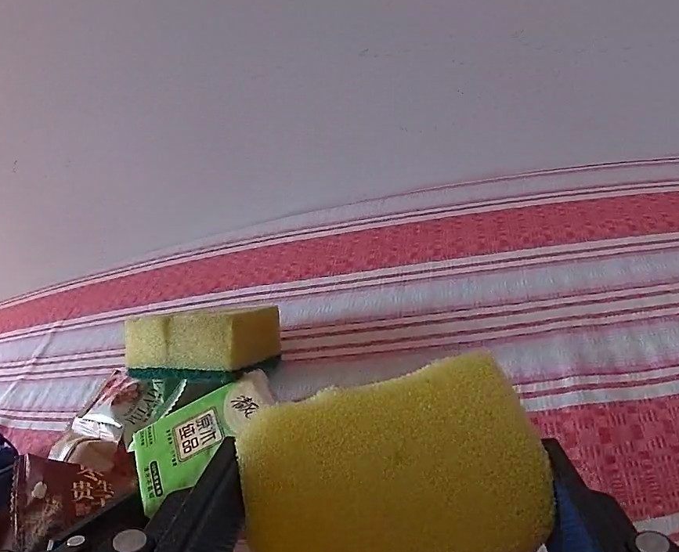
- From where this photo was taken, how far away is the spot at pixel (373, 282)?
- Maybe 26.5 cm.
- The spot at pixel (552, 62) is how far from the camera?
- About 26.1 cm.
- Please report the distance between the lens and the spot at pixel (169, 320).
- About 20.9 cm.
